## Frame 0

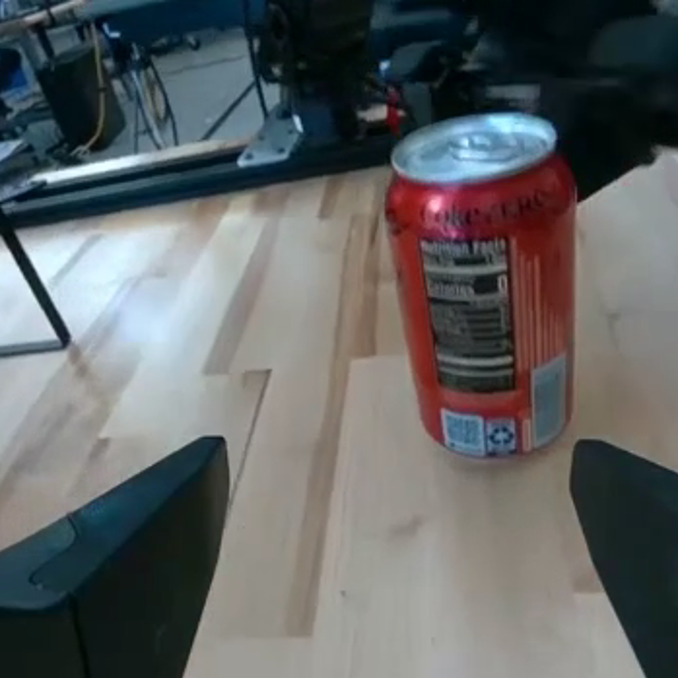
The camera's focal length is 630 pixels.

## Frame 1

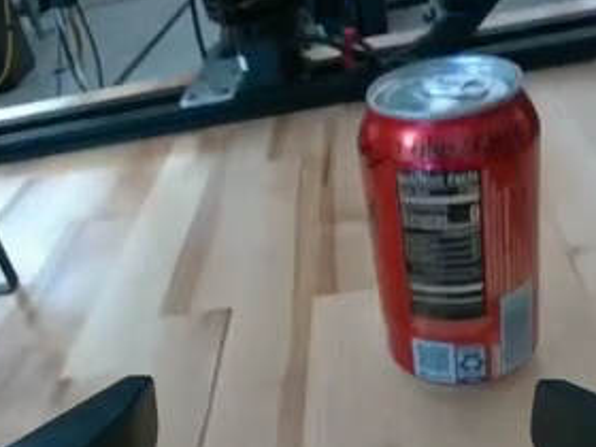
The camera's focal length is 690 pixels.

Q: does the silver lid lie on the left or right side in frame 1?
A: right
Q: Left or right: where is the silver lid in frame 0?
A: right
